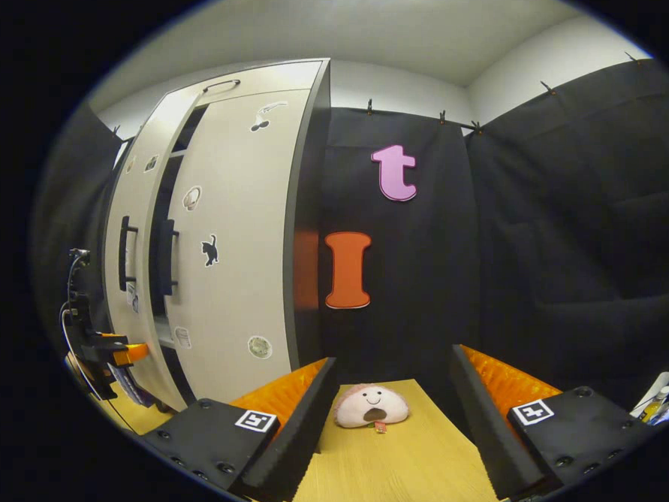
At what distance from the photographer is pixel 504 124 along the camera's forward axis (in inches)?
28.95

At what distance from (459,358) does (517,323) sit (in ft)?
2.639

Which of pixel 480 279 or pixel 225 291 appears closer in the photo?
pixel 225 291

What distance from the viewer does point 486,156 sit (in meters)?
0.876

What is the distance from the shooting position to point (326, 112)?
0.608 metres

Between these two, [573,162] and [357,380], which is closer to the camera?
[573,162]

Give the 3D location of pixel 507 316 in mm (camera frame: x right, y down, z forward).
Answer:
(638, 287, 693)

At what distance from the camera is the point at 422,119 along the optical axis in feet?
3.247

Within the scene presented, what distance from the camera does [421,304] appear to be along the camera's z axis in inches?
32.87

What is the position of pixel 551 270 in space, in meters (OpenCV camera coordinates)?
(0.692, 0.072, 0.530)

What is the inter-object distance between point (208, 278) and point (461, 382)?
39.9cm

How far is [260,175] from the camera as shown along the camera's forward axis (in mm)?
387

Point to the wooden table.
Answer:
[400,473]

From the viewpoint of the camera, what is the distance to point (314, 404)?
0.096 m

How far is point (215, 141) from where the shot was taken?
0.400 metres

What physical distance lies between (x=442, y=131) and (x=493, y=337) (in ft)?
3.694

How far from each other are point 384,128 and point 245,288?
1004 millimetres

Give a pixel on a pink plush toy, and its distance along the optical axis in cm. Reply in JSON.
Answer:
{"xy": [370, 406], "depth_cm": 50.7}

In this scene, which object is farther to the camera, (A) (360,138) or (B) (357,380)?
(A) (360,138)
